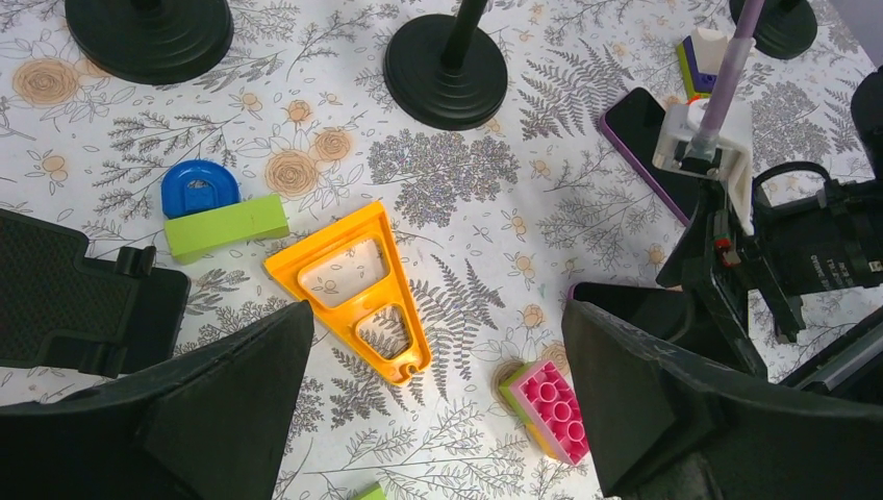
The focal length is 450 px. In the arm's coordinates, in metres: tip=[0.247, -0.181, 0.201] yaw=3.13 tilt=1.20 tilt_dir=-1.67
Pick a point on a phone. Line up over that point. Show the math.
Phone: at (633, 119)
Spot straight below the gripper: (378, 358)
Gap right in the picture ≈ 0.234 m
Gap up in the picture ≈ 0.233 m
Picture right, in the arm's axes = (cos(yaw), sin(yaw)) = (cos(3.13), sin(3.13)) = (-1.000, 0.012)
Picture up, in the arm's axes = (-sin(yaw), cos(yaw)) = (-0.012, -1.000)
Move = gap right · picture right + gap up · picture up = 0.234 · (-1.000, 0.012) + 0.233 · (-0.012, -1.000) = (-0.237, -0.230) m
Goal = tip + move = (0.247, -0.181) + (-0.237, -0.230) = (0.010, -0.411) m
Distance to move = √((-0.237)² + (-0.230)²) = 0.330 m
Already lined up (within 0.02 m)? 0.330 ≥ 0.02, so no
